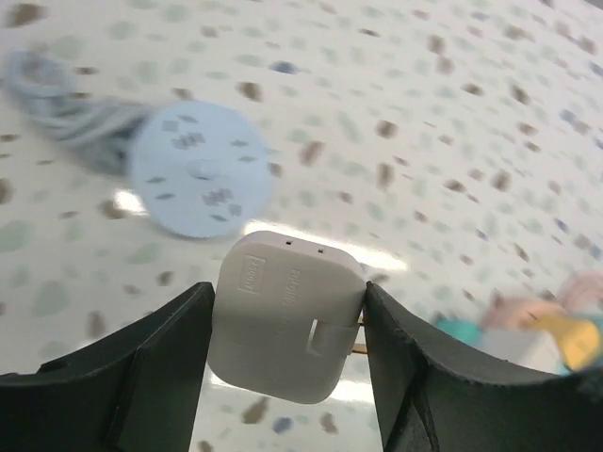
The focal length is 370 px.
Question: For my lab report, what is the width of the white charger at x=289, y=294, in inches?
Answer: 2.1 in

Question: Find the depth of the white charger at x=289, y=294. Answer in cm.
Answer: 13.3 cm

